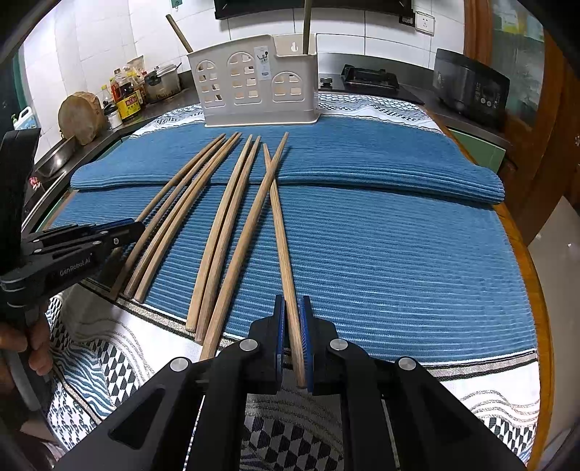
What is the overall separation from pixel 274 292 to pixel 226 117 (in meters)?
0.30

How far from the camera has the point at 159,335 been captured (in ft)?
0.39

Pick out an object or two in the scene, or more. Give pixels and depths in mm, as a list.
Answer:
- mat [398, 261]: 142 mm
- holder [253, 82]: 245 mm

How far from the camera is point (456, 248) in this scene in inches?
5.61

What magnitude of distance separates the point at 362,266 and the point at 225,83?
1.012 feet

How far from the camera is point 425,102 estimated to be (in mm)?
528

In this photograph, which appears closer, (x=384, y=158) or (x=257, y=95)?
(x=384, y=158)

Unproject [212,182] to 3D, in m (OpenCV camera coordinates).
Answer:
(-0.078, -0.066, 0.213)

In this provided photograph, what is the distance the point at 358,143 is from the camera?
240mm

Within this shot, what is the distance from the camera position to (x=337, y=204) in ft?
0.59

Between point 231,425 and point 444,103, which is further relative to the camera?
point 444,103

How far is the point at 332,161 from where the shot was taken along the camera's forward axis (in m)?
0.21

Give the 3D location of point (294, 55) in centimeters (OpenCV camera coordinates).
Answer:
(0.7, -24.0, 20.4)

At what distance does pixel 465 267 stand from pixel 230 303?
0.569 ft

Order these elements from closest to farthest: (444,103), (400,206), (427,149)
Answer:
(400,206) < (427,149) < (444,103)

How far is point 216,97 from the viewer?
10.87 inches

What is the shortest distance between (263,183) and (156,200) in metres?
0.12

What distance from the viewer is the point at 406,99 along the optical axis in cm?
51.3
